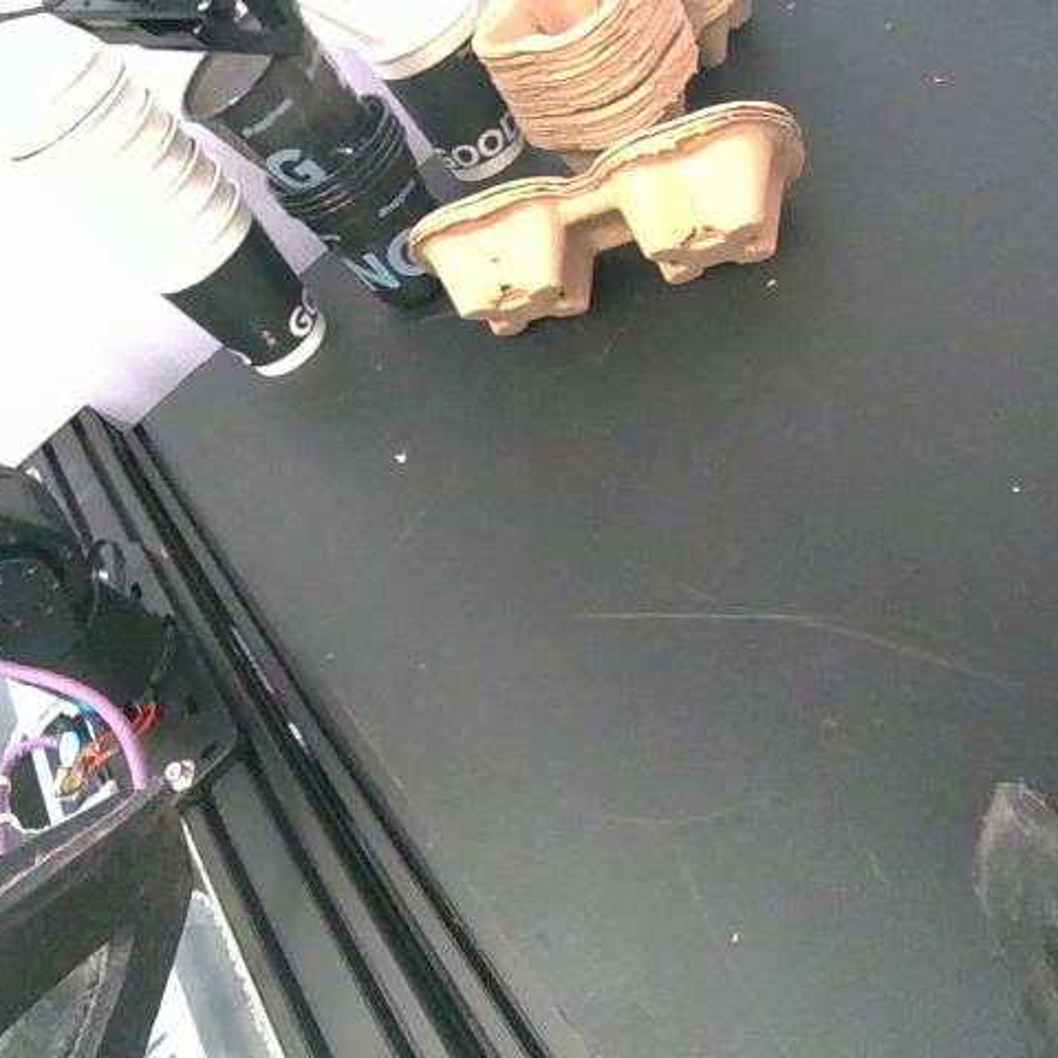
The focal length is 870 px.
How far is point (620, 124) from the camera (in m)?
0.502
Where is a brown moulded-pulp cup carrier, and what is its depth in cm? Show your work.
Location: (691, 188)
Edge pixels: (434, 273), (800, 164)
Size in pixels = √((800 − 434)² + (273 − 164)²) = 382 px
Actual size ≈ 20.0 cm
Depth = focal length × actual size ÷ size in pixels = 870 × 20.0 ÷ 382 = 45.5 cm
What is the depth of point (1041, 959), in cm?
8.2
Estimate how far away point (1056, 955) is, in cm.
8.1
